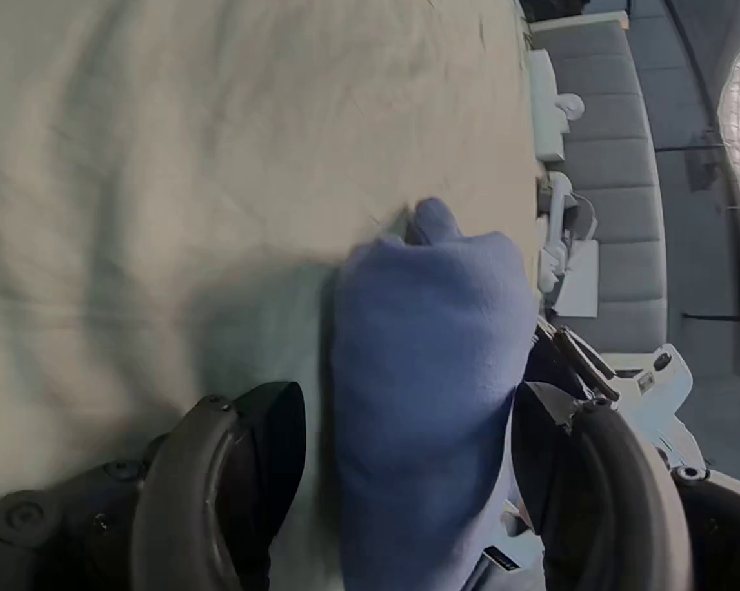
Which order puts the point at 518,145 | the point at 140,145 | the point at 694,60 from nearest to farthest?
1. the point at 140,145
2. the point at 518,145
3. the point at 694,60

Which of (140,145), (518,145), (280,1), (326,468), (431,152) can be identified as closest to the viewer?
(140,145)

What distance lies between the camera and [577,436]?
0.07m

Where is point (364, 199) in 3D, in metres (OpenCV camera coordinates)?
(-0.002, -0.039, 0.145)

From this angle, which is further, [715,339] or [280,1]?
[715,339]

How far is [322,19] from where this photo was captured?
0.11 m

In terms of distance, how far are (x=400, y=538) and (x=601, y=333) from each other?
3.211 feet

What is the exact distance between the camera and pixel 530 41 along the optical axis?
0.95 meters

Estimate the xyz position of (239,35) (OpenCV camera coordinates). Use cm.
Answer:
(-3.9, -7.0, 8.1)

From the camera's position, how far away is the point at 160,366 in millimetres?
76

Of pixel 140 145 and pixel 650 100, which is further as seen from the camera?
pixel 650 100

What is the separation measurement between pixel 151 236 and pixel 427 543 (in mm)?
118

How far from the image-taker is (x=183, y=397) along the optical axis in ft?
0.27

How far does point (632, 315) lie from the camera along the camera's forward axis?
2.699 ft

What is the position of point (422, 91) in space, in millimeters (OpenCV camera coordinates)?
(29, -119, 190)

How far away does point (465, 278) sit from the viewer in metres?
0.11

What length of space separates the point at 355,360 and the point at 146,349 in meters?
0.06

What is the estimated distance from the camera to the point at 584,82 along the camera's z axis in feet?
2.88

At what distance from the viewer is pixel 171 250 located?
7.6cm

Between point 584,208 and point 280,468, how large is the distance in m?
0.94

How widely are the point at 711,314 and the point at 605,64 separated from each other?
5189 millimetres

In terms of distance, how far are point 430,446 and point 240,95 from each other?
11.7 centimetres

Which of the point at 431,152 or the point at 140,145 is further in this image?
the point at 431,152
